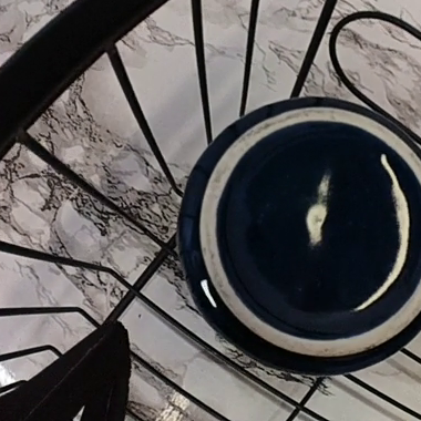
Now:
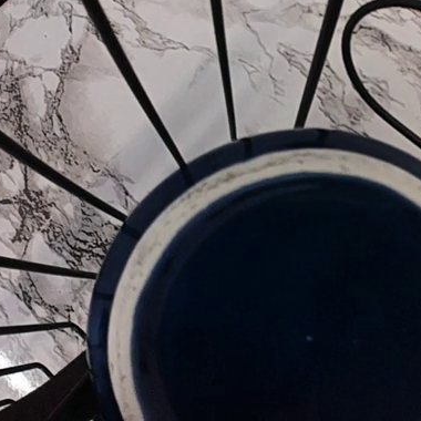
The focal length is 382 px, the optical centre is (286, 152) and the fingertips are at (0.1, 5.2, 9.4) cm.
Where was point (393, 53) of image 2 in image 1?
[364, 50]
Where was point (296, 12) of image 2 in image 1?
[283, 15]
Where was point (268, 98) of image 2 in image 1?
[262, 85]
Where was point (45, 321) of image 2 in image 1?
[76, 277]
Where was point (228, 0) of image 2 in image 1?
[226, 4]
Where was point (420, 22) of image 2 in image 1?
[386, 25]
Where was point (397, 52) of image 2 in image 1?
[366, 49]
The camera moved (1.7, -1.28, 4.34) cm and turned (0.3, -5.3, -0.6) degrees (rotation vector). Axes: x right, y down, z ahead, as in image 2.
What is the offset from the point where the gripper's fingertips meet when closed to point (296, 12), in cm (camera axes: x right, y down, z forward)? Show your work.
Same point in image 1: (283, 15)
Lens distortion: small
Corrected for the turn = (283, 15) rotated by (-0.3, 5.3, 0.6) degrees = (320, 17)
Shift in x = 320 - 296 = 24 px
Pixels from centre = 320 - 286 = 34 px
Depth = (focal length * move right - pixels from centre * move ahead) / shift = (382 * 1.7 - 34 * 4.34) / 24 = (649.4 - 147.56) / 24 = 501.84 / 24 = 20.9 cm
Right of the camera ~ 0.6 cm
Down from the camera ~ -8.0 cm
From the fingertips = (right, down, depth) - fingertips = (0.6, -8.0, 20.9) - (0.1, 5.2, 9.4) = (0.5, -13.2, 11.5) cm
Is that point where the fingertips would close? no
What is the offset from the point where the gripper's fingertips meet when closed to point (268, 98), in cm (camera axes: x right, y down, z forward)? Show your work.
Same point in image 1: (262, 85)
Lens distortion: small
Corrected for the turn = (262, 85) rotated by (-0.3, 5.3, 0.6) degrees = (298, 87)
Shift in x = 298 - 268 = 30 px
Pixels from centre = 298 - 286 = 12 px
Depth = (focal length * move right - pixels from centre * move ahead) / shift = (382 * 1.7 - 12 * 4.34) / 30 = (649.4 - 52.08) / 30 = 597.32 / 30 = 19.9 cm
Right of the camera = (x - centre x) * depth / focal length = (268 - 286) * 19.9 / 382 = -0.9 cm
Down from the camera = (y - centre y) * depth / focal length = (98 - 152) * 19.9 / 382 = -2.8 cm
From the fingertips = (right, down, depth) - fingertips = (-0.9, -2.8, 19.9) - (0.1, 5.2, 9.4) = (-1.0, -8.0, 10.5) cm
Is that point where the fingertips would close? no
